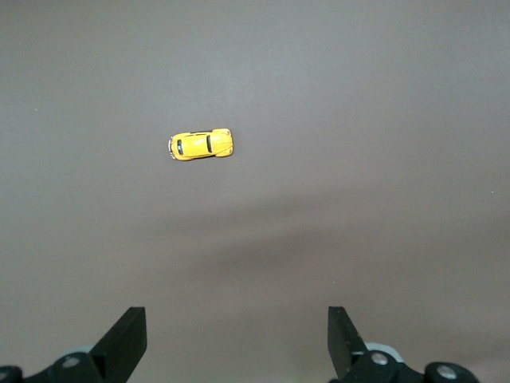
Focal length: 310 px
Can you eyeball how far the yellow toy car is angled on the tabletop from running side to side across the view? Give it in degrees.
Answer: 5
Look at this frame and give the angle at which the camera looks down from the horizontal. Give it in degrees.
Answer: 80
